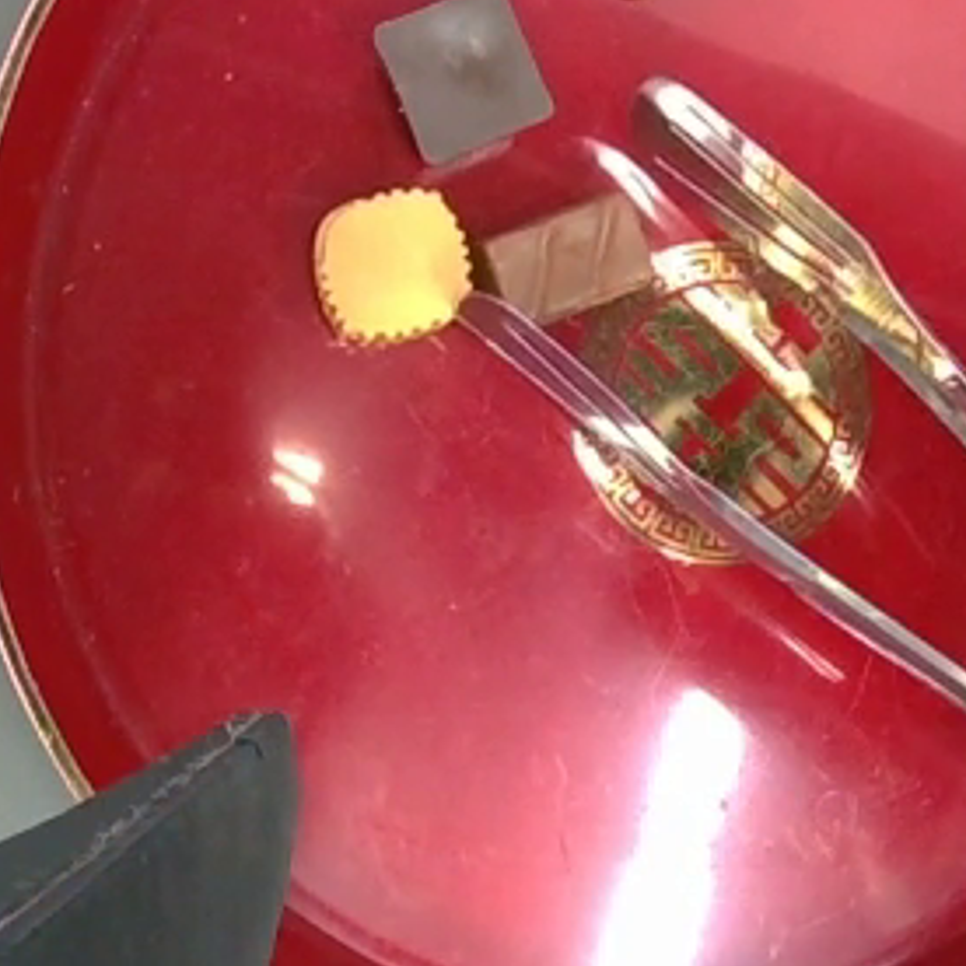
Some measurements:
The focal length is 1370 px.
Q1. From where this photo was taken, how far away is the round red plate located at 645,845?
A1. 30 cm

Q2. For a 1 cm opening, is the dark square located at 460,61 narrow enough?
A2. no

Q3. how far away is the dark square located at 460,61 from the gold emblem located at 740,365
A3. 9 cm

